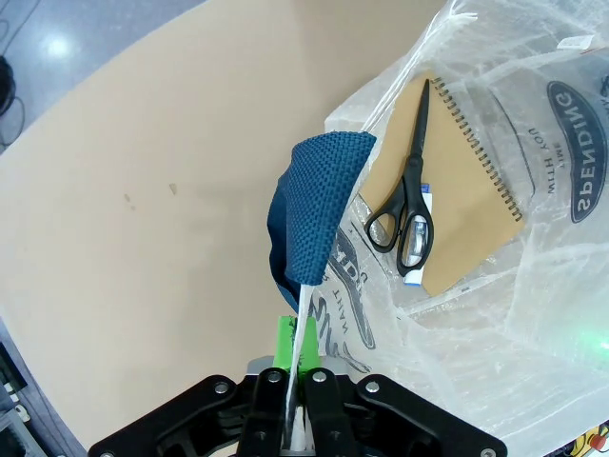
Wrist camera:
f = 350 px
Tell me the distance from the camera to the point at x=241, y=271. (Unit: cm) Tell me briefly. Answer: Close to 37 centimetres.
Tell me: the point at x=335, y=179 or the point at x=69, y=132, which is nearer the camera? Tell me briefly. Answer: The point at x=335, y=179, it seems.
Estimate the distance from the camera to the point at x=95, y=118. (Unit: cm) Tell me briefly. Answer: About 35 centimetres from the camera.
How far from the camera would you say the point at x=55, y=118 is (cm)? Tell me briefly. Answer: About 34 centimetres from the camera.
distance the point at x=69, y=132 and the point at x=241, y=271
(Unit: cm) Tell me briefly. Answer: Roughly 27 centimetres in a straight line.
